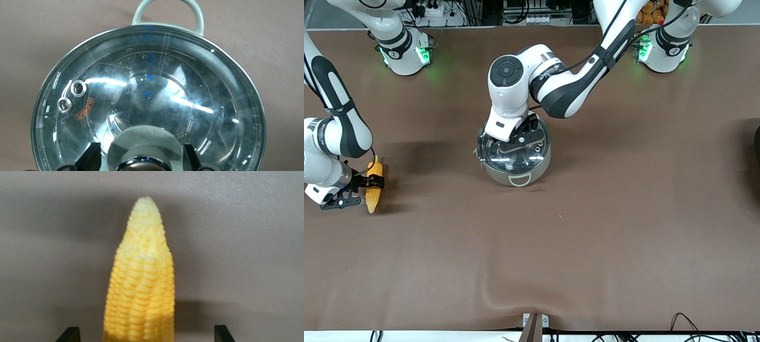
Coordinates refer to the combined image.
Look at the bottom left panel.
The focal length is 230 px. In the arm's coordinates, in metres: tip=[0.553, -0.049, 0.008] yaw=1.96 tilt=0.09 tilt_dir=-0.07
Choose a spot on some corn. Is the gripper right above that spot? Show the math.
Corn: pixel (139, 298)
Going straight down, the gripper lands at: (148, 328)
Offset right in the image ≈ -0.001 m
Offset up in the image ≈ 0.037 m
Image right, in the arm's axes = (cos(yaw), sin(yaw)) = (cos(1.96), sin(1.96)) = (-0.379, 0.925)
Image up, in the arm's axes = (-sin(yaw), cos(yaw)) = (-0.925, -0.379)
Move = offset right × image right + offset up × image up = -0.001 × (-0.379, 0.925) + 0.037 × (-0.925, -0.379) = (-0.034, -0.015) m
New position = tip + move = (0.553, -0.049) + (-0.034, -0.015) = (0.519, -0.064) m
Distance to move = √((-0.034)² + (-0.015)²) = 0.037 m
Lined up (within 0.02 m)? 0.037 ≥ 0.02, so no
